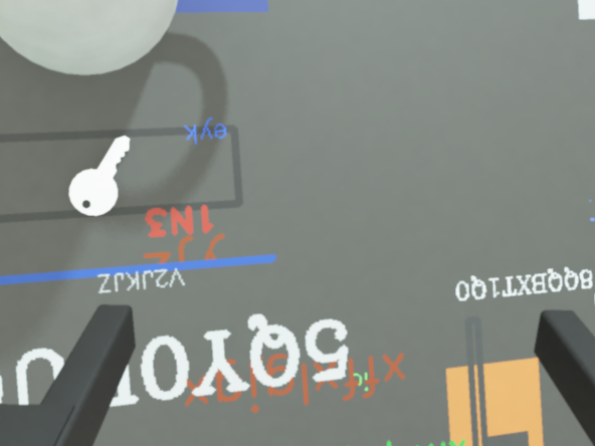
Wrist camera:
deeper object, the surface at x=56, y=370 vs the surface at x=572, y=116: The surface at x=572, y=116
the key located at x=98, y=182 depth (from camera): 28 cm
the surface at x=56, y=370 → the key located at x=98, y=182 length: 8 cm
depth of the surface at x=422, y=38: 31 cm
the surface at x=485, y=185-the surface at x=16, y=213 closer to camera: The surface at x=16, y=213
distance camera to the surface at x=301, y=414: 30 cm
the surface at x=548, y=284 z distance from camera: 32 cm
